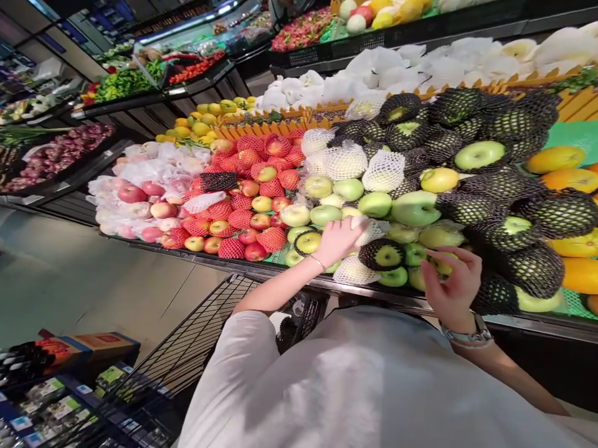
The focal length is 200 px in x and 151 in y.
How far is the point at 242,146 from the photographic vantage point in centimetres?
69.5

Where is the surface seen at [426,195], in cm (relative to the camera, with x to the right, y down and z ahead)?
(26.9, -8.0, 41.7)

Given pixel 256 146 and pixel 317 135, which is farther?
pixel 256 146

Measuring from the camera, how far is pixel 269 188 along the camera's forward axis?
0.643 m

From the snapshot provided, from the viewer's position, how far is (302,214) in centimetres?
50.4

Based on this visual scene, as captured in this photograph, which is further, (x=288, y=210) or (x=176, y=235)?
(x=176, y=235)

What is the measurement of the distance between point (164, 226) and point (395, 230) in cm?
78.3

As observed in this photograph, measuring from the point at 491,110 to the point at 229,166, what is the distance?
2.483ft

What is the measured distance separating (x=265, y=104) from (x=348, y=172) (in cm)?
61.8

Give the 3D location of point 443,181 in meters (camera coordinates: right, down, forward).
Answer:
(0.325, -0.125, 0.444)

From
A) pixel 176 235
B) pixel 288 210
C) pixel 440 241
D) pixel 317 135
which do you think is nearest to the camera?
pixel 440 241

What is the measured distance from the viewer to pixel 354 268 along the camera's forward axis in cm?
44.6

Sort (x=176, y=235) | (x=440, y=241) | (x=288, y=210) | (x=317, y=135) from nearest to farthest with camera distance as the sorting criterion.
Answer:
1. (x=440, y=241)
2. (x=288, y=210)
3. (x=317, y=135)
4. (x=176, y=235)

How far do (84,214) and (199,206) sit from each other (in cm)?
230.8

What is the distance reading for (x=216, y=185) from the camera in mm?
641

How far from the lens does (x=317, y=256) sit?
0.387 meters

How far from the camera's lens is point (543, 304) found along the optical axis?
36.1 cm

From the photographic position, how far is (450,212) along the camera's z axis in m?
0.402

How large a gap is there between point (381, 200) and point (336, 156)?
169 millimetres

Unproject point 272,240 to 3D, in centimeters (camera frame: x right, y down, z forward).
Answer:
(-7.4, 6.1, 54.9)

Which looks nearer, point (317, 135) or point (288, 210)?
point (288, 210)

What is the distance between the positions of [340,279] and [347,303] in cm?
102.6

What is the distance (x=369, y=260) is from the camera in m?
0.411
